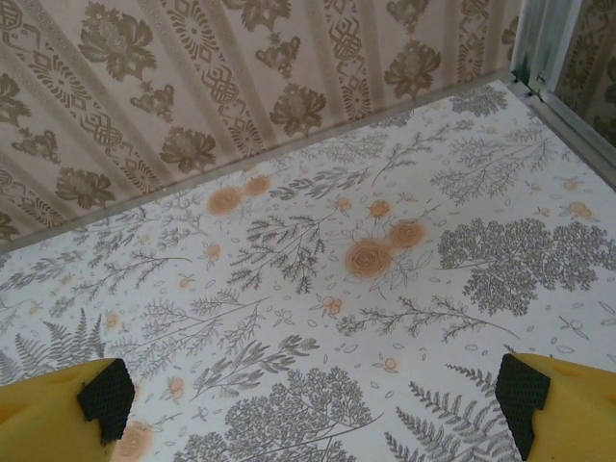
Given the surface at 320,414 and the surface at 196,192, return the one farther from the camera. Answer in a sentence.
The surface at 196,192 lies farther out.
From where the camera stands, is the surface at 73,93 or the surface at 243,433 closer? Tell me briefly.
Should be the surface at 243,433.
If I'm looking through this camera, how far away is the surface at 70,434? Answer in a sentence.
It's roughly 7.1 cm from the lens.
Out of the surface at 389,312 and the surface at 62,119, which one is the farther away? Answer in a sentence.
The surface at 62,119 is more distant.
In three-dimensional space, how far apart are the surface at 243,433 and the surface at 389,312? Tell me briefly.
Somewhere around 14.3 cm.
